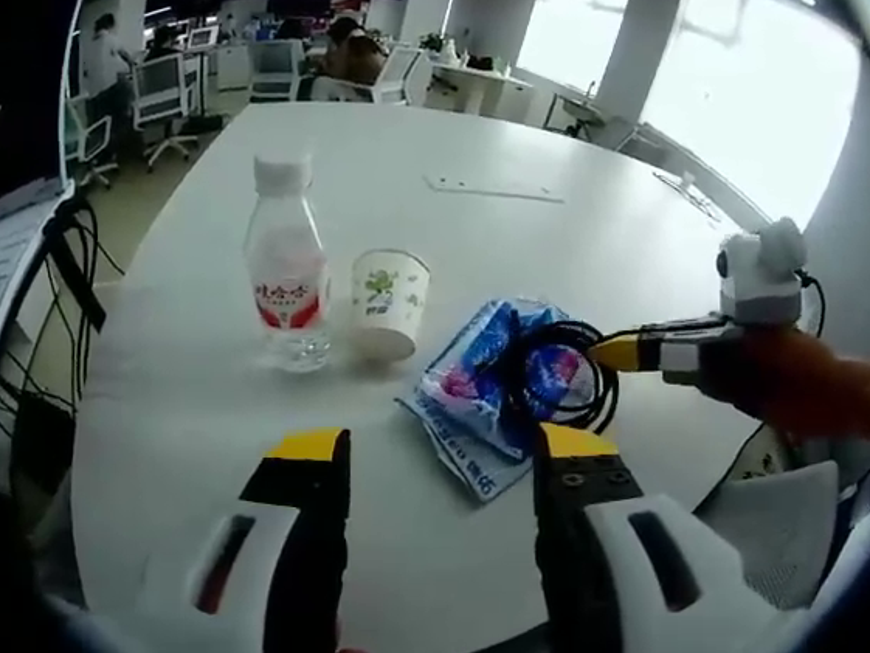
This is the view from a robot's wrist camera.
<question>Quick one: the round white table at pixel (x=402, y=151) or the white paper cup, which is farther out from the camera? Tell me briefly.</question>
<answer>Looks like the round white table.</answer>
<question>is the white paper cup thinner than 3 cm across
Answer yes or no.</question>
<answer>No</answer>
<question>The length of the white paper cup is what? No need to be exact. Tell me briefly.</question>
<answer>It's 10 cm long.</answer>
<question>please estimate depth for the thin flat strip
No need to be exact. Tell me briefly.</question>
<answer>Maybe 58 cm.</answer>
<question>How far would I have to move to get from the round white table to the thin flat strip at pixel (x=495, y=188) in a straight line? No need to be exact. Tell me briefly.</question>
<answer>About 21 cm, straight-line.</answer>
